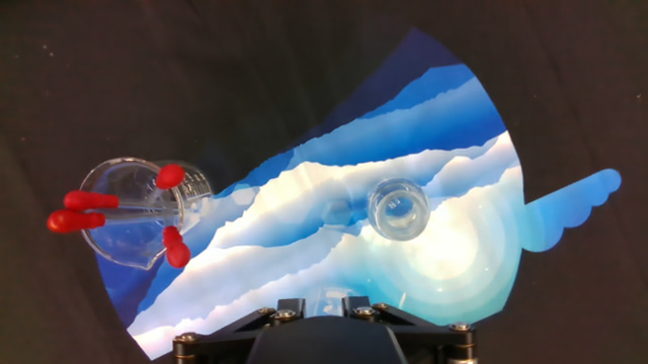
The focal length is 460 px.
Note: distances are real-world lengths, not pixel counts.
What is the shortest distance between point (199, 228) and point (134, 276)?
0.238 ft

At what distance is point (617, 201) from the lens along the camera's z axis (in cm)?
37.4

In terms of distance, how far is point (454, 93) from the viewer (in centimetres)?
37.3

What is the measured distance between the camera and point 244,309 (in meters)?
0.397

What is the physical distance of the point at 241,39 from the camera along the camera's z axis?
377 mm

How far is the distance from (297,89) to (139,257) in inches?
7.00

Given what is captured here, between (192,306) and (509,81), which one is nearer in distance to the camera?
(509,81)

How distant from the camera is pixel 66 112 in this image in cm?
38.9

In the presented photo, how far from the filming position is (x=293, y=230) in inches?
15.32

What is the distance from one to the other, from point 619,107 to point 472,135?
0.118 metres

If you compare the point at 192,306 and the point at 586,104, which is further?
the point at 192,306

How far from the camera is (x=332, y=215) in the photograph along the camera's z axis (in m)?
0.386

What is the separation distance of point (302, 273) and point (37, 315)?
23.9 cm

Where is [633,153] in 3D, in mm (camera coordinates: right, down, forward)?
(247, -28, 370)

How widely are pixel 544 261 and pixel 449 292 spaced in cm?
8.2

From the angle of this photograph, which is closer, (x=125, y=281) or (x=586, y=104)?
(x=586, y=104)

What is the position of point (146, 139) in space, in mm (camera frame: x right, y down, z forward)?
(-154, -42, 388)

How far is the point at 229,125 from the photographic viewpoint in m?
0.384

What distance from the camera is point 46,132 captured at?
39.1 centimetres

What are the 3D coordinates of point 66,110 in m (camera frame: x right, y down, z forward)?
(-0.222, -0.066, 0.389)

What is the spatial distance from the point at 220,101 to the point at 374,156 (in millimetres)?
136
